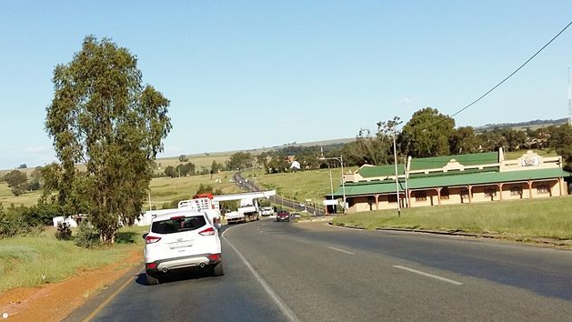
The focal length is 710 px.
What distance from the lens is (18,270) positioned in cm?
2319

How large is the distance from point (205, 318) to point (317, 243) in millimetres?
20403

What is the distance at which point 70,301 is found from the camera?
1639cm

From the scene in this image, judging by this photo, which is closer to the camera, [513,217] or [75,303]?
[75,303]

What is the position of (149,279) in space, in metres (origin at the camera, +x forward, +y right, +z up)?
(18.48, -3.63, -3.16)

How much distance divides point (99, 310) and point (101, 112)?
28386 mm

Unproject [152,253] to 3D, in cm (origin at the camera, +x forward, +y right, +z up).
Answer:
(1726, -332, -229)

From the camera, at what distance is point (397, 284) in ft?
48.1

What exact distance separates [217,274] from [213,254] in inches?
53.8

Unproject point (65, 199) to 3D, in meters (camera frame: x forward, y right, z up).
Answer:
(40.54, -12.98, -2.25)

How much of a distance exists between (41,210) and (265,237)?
39355mm

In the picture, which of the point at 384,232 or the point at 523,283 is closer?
the point at 523,283

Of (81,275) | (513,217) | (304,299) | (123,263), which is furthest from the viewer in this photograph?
(513,217)

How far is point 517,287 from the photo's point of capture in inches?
518

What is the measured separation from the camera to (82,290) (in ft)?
61.6

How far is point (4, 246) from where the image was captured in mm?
31350

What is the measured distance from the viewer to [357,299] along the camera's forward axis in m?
12.8

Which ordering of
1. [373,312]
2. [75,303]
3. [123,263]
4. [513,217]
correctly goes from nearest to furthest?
[373,312] → [75,303] → [123,263] → [513,217]

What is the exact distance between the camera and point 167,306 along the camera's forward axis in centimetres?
1377

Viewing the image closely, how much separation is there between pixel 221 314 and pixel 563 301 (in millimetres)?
5413

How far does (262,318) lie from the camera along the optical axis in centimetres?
1133

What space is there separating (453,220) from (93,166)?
21901 millimetres

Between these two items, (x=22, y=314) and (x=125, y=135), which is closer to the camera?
(x=22, y=314)
